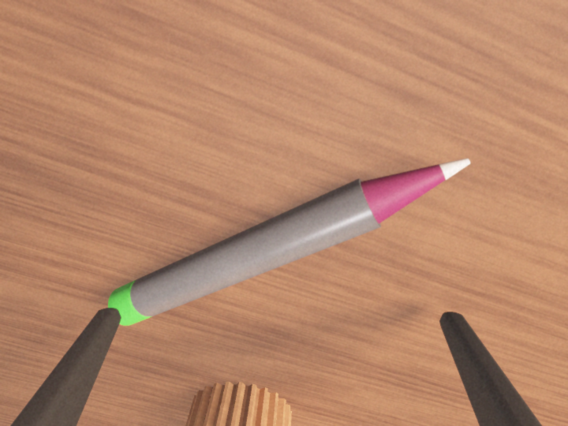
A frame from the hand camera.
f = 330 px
(1) Is the gripper to the left of pixel (134, 379) in the image? Return a boolean.
Solution: false
(2) Is the TCP nearer the marker or pixel (230, 121)?
Solution: The marker is the nearer one.
(3) Fingertips: closer than 20 cm to pixel (491, 156)? Return a boolean.
Solution: true
(4) Robot, how far forward along the tool axis is pixel (134, 379) from your fingertips?
Solution: Approximately 1.5 cm.
